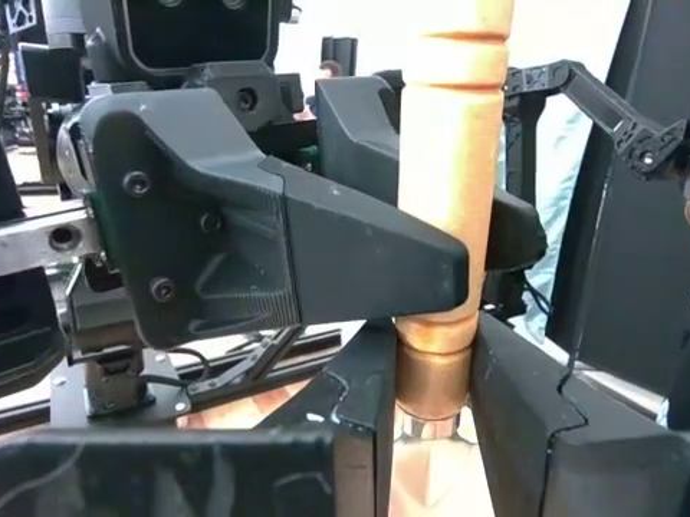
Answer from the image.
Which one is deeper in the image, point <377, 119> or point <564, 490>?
Point <377, 119>.
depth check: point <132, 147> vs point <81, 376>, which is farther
Point <81, 376>.
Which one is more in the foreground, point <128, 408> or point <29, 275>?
Point <29, 275>.
